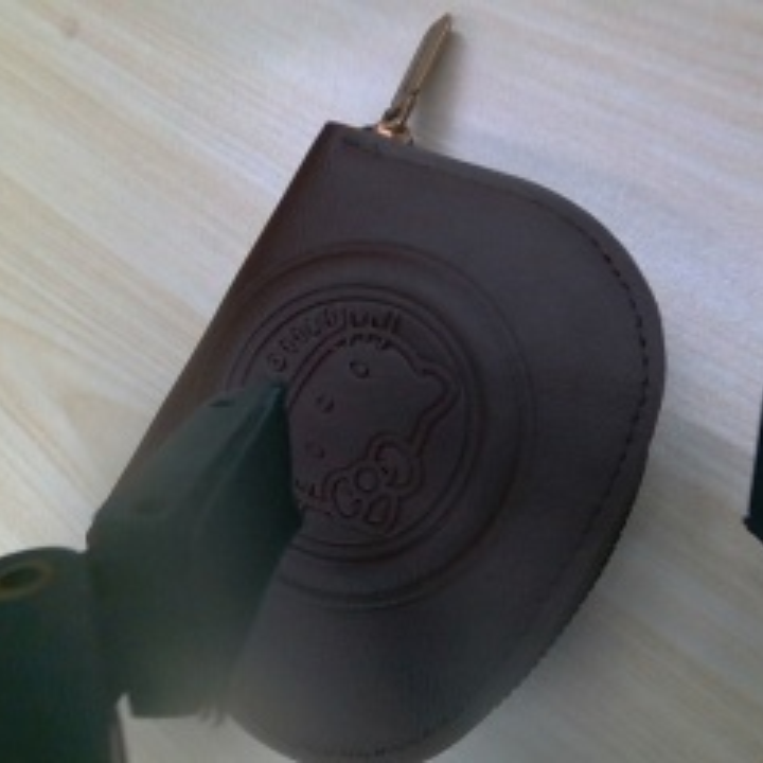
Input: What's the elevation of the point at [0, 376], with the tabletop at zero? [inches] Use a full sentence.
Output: The point at [0, 376] is 0.0 in above the tabletop.
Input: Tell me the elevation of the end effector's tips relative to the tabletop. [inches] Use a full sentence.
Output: The fingertips are 1.2 in off the tabletop.
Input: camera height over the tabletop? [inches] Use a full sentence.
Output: The camera is 5.5 in above the tabletop.
